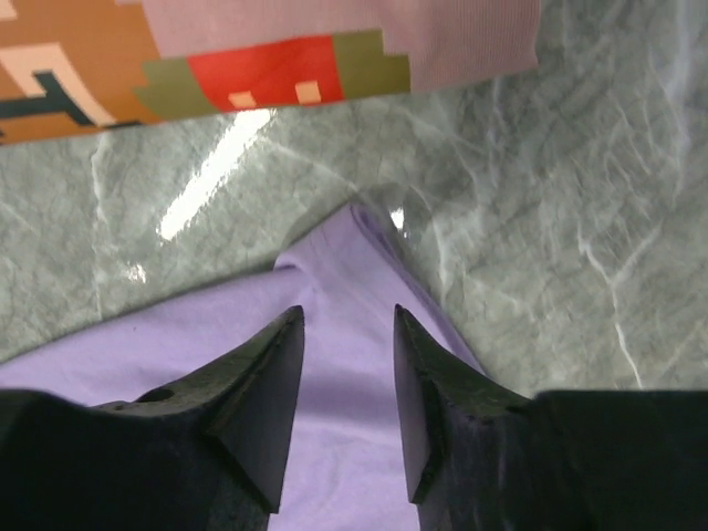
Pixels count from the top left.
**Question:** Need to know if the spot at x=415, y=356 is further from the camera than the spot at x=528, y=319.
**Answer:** no

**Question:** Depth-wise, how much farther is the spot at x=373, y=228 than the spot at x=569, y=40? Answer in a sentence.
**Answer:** Subtracting the depth of the spot at x=569, y=40 from that of the spot at x=373, y=228 gives 0.042 metres.

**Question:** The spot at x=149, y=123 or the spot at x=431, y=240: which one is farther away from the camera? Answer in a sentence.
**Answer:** Seen from the camera, of the spot at x=149, y=123 and the spot at x=431, y=240 the further one is the spot at x=431, y=240.

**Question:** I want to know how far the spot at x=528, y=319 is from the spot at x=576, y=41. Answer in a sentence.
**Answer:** The distance of the spot at x=528, y=319 from the spot at x=576, y=41 is about 0.111 metres.

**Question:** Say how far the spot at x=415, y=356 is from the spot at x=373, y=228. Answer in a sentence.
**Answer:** The distance of the spot at x=415, y=356 from the spot at x=373, y=228 is about 0.088 metres.

